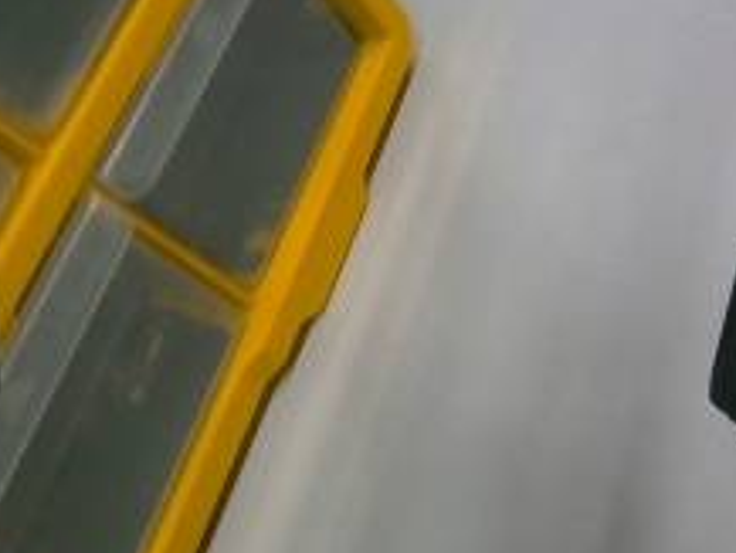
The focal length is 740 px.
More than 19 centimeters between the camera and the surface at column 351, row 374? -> Yes.
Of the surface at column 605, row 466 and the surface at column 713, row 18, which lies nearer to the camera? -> Of the surface at column 605, row 466 and the surface at column 713, row 18, the camera is closer to the surface at column 605, row 466.
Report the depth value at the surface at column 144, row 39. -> The estimated depth of the surface at column 144, row 39 from the camera is 20.9 centimeters.
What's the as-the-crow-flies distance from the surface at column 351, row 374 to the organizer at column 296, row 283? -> As the crow flies, the surface at column 351, row 374 to the organizer at column 296, row 283 is 3.7 centimeters.
